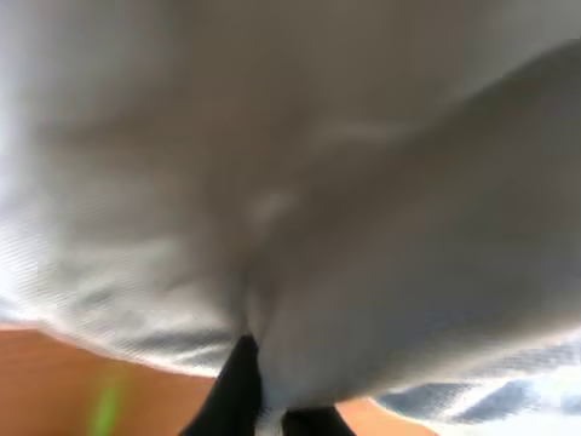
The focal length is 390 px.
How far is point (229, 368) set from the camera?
0.075 m

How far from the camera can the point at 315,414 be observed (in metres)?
0.060

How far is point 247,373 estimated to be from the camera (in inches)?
2.89

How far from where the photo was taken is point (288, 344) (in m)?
0.095

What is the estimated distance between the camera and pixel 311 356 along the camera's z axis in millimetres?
93
